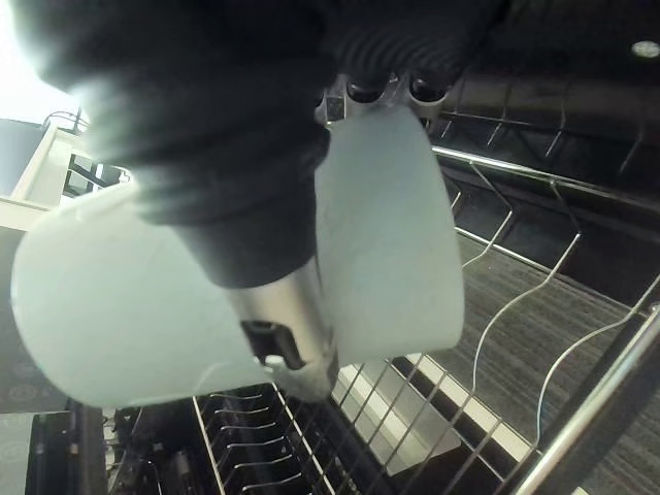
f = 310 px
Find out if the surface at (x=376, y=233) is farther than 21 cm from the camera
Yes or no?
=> no
